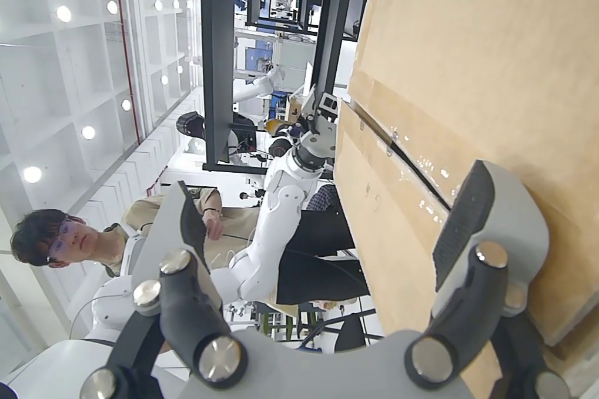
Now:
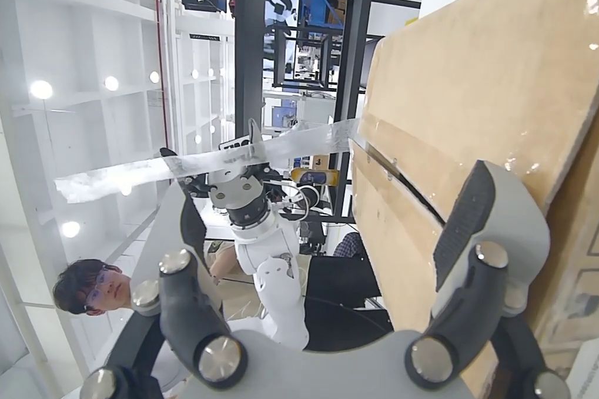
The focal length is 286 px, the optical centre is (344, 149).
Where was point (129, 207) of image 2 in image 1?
[93, 151]
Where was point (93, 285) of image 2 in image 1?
[56, 236]
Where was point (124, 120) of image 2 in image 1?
[81, 55]
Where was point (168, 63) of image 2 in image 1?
out of view
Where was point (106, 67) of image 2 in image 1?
out of view
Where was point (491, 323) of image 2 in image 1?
on the gripper
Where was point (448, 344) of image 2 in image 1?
on the gripper
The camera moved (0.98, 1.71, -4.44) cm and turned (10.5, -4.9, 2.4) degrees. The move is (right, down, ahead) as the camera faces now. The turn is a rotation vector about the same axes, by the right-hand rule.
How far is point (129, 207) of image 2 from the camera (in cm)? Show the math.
Same point in image 1: (93, 151)
Lens distortion: too large to triangulate
Depth by eye ≈ 470.0 cm
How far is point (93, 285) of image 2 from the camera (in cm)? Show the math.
Same point in image 1: (56, 236)
Lens distortion: too large to triangulate
Depth by eye ≈ 90.2 cm
